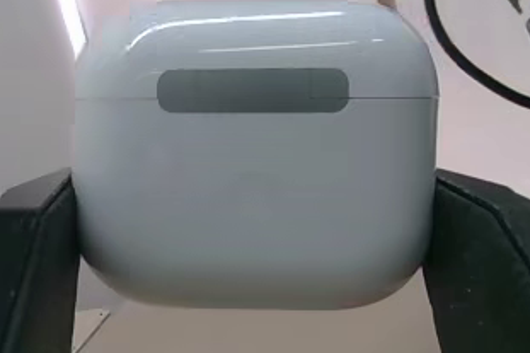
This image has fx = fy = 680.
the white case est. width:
2 in
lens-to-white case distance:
3 in
